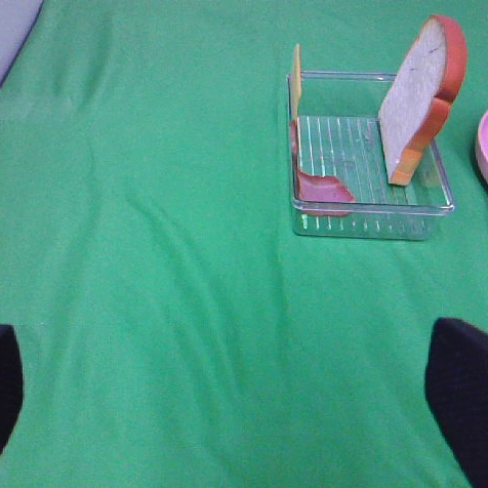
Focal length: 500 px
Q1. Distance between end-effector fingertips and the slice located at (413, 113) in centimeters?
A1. 40.2 cm

